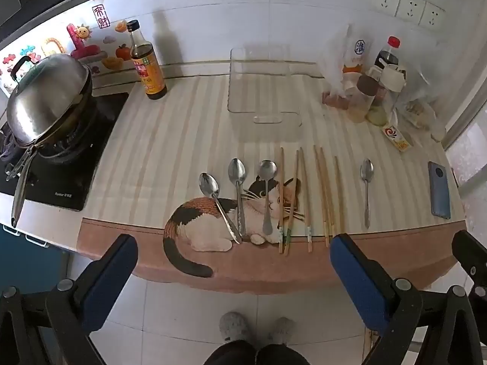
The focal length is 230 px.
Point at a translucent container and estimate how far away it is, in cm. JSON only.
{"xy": [262, 95], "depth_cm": 56.9}
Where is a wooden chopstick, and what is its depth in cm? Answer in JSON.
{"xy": [304, 169], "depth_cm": 46.8}
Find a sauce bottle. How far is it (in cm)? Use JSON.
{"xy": [142, 51], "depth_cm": 46.3}
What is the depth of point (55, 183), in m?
0.479
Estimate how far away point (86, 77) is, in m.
0.463
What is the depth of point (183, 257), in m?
0.394
